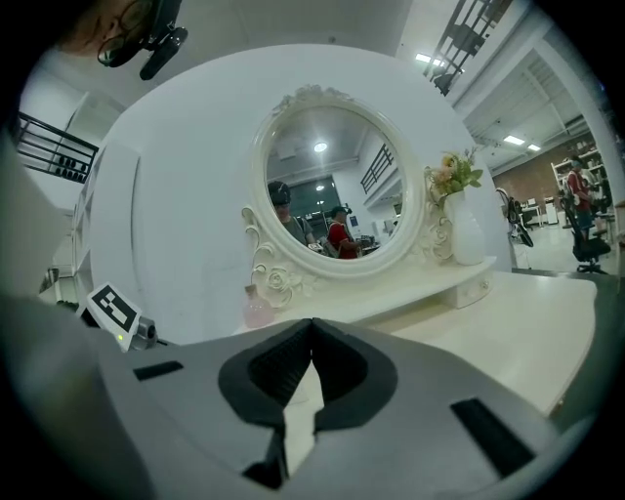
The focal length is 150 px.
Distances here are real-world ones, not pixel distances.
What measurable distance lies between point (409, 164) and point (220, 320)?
83.6 cm

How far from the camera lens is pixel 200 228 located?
0.457 m

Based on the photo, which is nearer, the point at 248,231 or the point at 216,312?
the point at 248,231

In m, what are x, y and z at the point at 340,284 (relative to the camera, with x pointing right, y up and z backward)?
(0.076, -0.100, -0.392)

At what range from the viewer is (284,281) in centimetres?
38.0

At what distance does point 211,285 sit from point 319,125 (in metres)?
0.690

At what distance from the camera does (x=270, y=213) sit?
39.5 cm

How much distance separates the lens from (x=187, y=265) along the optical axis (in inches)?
18.08

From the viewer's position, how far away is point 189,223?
460 mm

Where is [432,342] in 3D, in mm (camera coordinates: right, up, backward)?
(238, -188, -215)

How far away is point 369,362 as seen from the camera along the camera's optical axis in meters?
0.053

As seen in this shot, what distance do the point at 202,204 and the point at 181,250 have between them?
20.1 cm

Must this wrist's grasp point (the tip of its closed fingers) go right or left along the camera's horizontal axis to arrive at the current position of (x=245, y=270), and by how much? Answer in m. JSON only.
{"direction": "left", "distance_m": 0.207}

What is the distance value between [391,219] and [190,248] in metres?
0.705

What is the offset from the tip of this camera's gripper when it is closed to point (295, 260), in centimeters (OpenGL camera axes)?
(-3.8, 2.1, -28.0)

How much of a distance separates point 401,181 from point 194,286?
32.40 inches

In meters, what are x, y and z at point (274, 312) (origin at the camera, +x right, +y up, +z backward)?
(-0.103, -0.176, -0.380)

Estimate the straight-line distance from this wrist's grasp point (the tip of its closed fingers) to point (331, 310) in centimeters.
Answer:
25.9

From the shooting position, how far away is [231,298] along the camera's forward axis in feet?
1.459

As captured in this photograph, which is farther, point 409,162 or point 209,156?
point 209,156

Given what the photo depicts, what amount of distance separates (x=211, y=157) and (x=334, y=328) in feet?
2.236

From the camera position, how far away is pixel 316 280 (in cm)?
39.7

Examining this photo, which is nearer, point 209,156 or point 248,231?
point 248,231

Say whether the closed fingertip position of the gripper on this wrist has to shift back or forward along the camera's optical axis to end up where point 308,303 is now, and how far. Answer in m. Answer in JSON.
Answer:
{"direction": "forward", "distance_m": 0.287}

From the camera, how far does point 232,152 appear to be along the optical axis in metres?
0.449
